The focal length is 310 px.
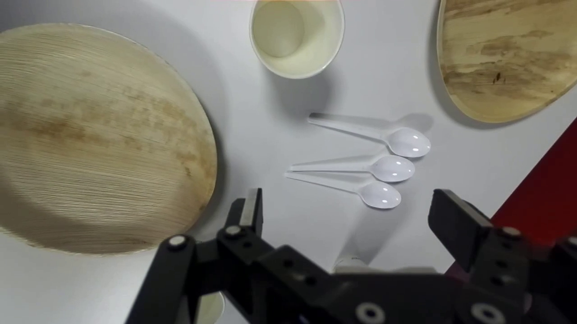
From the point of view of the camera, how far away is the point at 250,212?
5.17 inches

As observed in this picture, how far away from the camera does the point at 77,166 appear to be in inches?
13.26

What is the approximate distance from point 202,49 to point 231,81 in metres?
0.043

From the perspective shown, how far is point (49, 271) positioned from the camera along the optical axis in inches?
15.02

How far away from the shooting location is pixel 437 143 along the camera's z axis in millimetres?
424

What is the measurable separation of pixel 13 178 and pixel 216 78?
0.238 m

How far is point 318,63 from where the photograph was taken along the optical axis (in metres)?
0.275

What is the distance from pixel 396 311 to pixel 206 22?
0.314 metres

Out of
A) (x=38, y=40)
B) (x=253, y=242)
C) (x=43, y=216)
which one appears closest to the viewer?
(x=253, y=242)

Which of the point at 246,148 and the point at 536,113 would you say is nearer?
the point at 246,148

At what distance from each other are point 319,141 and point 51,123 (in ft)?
0.955

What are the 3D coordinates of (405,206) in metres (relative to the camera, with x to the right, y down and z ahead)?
(0.178, 0.067, 0.454)

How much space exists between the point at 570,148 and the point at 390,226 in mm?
320

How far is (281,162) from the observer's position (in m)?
0.388

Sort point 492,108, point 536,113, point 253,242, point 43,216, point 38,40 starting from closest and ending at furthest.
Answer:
point 253,242 < point 38,40 < point 43,216 < point 492,108 < point 536,113

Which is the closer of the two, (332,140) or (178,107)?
(178,107)

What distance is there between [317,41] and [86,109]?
0.803 feet

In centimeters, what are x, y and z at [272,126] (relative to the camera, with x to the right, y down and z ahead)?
(-1.4, -4.2, 36.7)

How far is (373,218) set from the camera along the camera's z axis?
0.450m

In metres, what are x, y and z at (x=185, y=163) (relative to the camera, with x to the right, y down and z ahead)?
(-0.114, 0.002, 0.355)

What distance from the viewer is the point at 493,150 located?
0.447 m

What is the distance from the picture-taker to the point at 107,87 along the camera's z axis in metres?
0.313

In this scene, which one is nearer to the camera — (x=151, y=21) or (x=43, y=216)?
(x=151, y=21)
